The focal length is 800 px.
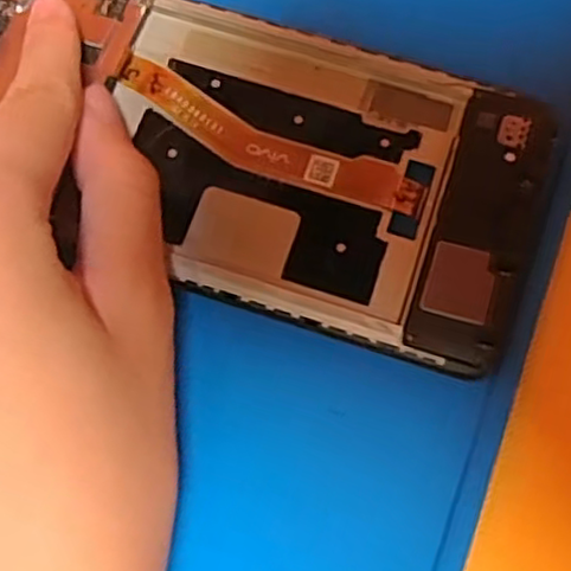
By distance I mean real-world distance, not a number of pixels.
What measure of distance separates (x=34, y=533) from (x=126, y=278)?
48mm

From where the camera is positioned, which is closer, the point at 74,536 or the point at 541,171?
the point at 74,536

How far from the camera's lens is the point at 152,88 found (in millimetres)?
196

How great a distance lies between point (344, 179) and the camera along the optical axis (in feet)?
0.622

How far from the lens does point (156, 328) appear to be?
0.158 m

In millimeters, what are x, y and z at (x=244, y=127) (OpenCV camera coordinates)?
(-10, -39, 193)

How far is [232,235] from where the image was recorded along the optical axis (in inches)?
7.37

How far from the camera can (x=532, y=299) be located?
0.184m

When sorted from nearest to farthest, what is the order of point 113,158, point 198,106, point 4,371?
1. point 4,371
2. point 113,158
3. point 198,106

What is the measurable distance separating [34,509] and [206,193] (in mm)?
81

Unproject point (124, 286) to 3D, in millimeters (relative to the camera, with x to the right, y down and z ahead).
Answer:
(-31, 0, 157)

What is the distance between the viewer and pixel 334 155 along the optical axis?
191 mm

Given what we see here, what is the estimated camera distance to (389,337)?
0.177 metres

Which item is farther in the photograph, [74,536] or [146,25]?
[146,25]

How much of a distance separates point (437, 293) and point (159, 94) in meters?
0.083

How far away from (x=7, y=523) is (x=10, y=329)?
0.101 feet

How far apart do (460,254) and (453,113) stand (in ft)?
0.127

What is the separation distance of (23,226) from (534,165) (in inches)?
4.48

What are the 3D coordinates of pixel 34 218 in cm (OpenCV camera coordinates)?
(-4.4, -1.2, 14.3)

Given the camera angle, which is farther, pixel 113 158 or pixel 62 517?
pixel 113 158

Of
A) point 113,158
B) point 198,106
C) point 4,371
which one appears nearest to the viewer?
point 4,371

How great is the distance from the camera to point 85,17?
198 mm

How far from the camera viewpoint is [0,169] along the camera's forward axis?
144 millimetres
